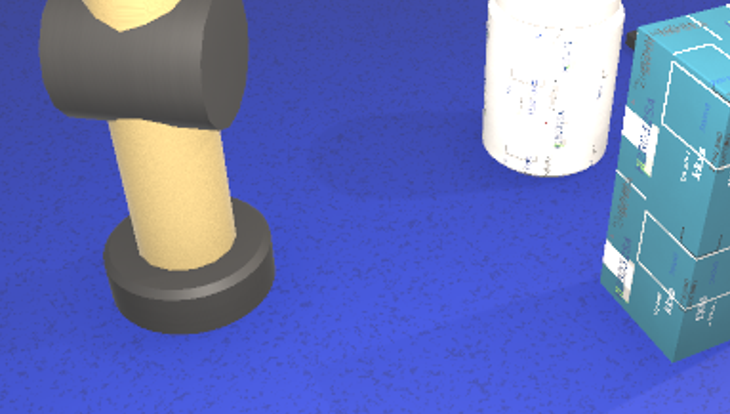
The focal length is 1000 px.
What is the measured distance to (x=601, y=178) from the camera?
27.00 inches

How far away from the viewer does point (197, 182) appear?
0.55m

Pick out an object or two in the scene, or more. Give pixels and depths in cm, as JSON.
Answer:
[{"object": "box", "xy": [717, 172], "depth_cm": 46.7}]

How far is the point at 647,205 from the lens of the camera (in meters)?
0.53

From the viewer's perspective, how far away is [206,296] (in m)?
0.56

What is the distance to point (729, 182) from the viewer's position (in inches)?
18.69

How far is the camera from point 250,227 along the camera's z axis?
1.979ft
